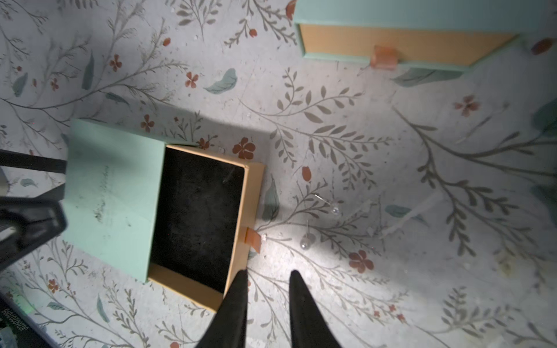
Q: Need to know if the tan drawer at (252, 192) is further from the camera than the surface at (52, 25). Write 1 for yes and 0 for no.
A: 0
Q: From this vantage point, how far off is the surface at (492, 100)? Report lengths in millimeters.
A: 103 millimetres
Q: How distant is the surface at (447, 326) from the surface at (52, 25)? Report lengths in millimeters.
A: 404 millimetres
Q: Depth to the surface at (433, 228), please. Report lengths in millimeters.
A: 114 millimetres
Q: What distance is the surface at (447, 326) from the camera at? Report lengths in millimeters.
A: 115 millimetres
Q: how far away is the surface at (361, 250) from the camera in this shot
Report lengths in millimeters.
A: 125 millimetres
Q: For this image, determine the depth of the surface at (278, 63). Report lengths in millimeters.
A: 135 millimetres
